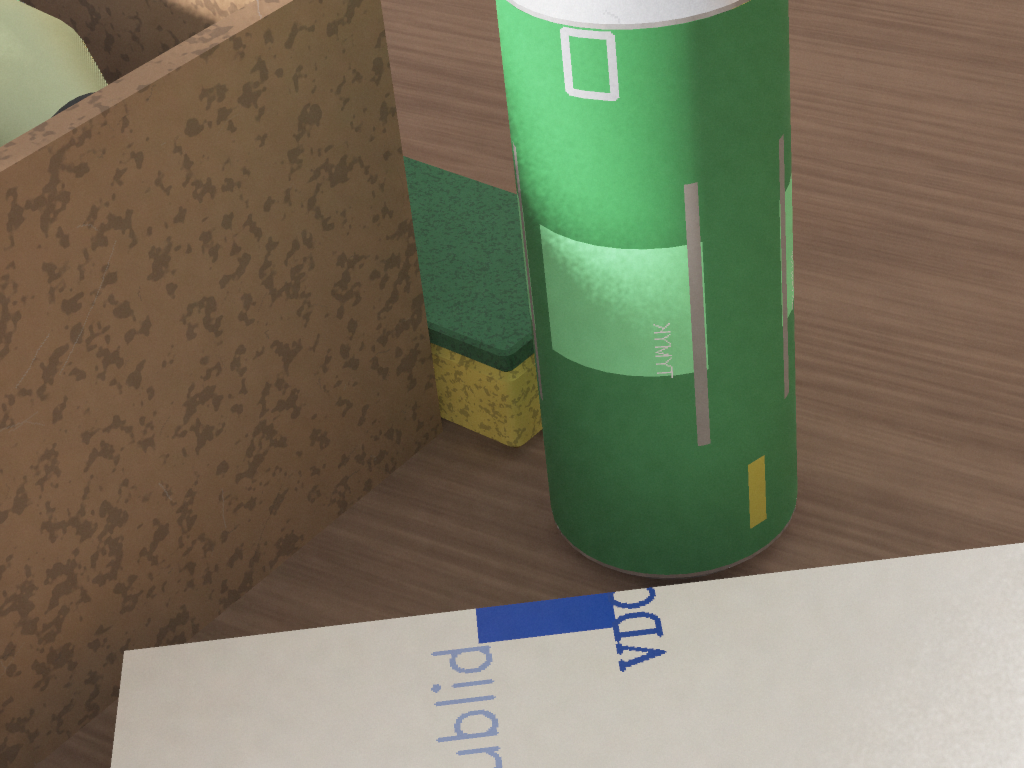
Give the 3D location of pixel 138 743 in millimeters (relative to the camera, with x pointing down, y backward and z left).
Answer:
(65, -377, 68)

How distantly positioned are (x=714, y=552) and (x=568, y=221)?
8.2 cm

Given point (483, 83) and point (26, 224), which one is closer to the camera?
point (26, 224)

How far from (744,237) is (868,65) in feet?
0.782

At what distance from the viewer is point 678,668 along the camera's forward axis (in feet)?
1.244

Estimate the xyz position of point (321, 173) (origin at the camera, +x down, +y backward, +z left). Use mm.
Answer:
(-43, -420, 39)

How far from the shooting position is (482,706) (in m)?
0.376

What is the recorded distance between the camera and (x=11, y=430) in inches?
14.74

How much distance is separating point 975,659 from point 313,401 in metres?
0.150

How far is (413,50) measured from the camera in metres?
0.641

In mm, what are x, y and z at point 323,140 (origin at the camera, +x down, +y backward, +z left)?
(-49, -417, 38)

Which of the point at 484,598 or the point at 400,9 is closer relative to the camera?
the point at 484,598

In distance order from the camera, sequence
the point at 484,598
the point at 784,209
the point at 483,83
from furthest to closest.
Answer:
1. the point at 483,83
2. the point at 484,598
3. the point at 784,209

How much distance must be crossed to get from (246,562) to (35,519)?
0.064m

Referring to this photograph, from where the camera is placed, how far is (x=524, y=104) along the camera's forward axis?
37.7 cm

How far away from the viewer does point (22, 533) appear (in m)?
0.385

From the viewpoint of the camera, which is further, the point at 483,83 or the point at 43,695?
the point at 483,83

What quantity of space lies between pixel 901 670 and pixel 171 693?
0.134 meters

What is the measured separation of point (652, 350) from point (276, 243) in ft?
0.263

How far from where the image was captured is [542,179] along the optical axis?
383 mm

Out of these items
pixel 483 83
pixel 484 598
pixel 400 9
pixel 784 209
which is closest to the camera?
pixel 784 209

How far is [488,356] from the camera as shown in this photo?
0.460 meters

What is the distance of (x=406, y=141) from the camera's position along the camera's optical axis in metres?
0.595
